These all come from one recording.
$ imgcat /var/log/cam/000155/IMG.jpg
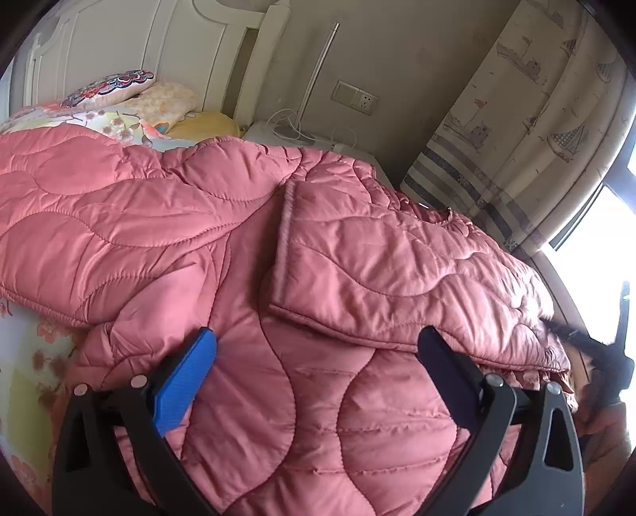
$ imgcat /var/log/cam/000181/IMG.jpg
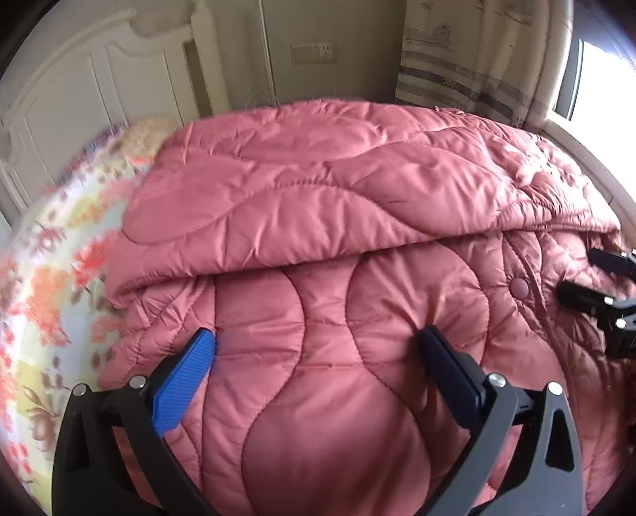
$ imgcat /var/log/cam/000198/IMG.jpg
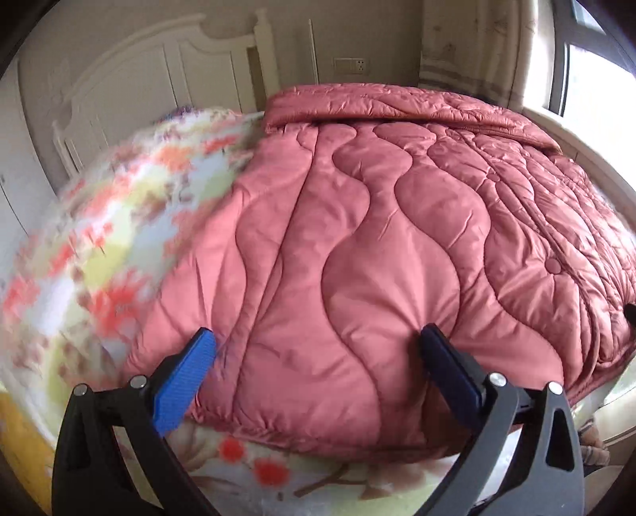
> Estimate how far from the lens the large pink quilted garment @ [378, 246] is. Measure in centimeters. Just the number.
13.1
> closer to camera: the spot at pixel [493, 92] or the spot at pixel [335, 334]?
spot at pixel [335, 334]
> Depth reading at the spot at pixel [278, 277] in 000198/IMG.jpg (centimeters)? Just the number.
12.9
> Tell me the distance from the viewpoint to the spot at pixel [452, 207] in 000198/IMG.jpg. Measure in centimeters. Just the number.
14.8
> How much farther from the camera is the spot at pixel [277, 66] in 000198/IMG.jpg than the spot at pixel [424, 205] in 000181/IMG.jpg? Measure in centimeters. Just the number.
75.6
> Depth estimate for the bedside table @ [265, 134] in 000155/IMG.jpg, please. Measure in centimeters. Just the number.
75.3
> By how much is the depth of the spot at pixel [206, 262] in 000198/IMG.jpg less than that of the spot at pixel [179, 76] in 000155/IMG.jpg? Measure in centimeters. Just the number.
49.0
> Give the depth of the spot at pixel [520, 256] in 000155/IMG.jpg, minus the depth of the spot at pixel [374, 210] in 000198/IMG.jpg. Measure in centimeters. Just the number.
29.2
